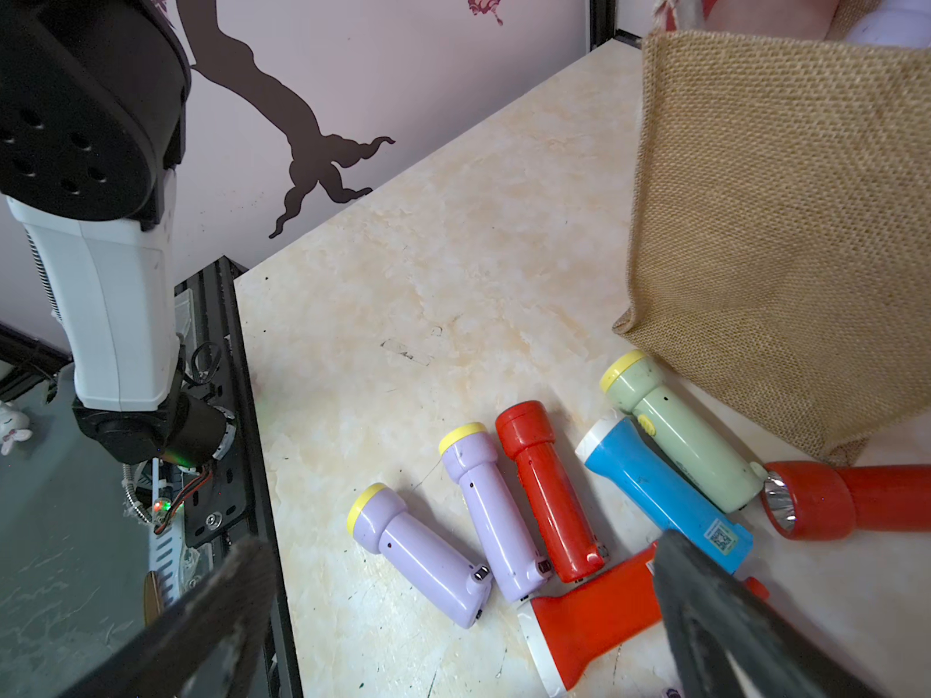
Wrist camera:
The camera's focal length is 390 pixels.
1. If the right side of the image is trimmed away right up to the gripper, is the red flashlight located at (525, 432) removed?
yes
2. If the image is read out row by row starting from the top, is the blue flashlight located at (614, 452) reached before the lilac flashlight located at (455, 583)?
yes
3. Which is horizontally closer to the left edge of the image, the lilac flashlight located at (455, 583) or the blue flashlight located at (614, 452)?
the lilac flashlight
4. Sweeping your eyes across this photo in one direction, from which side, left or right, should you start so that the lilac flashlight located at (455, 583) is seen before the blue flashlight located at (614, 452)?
left
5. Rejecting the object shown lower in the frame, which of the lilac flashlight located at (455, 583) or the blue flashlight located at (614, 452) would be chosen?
the blue flashlight
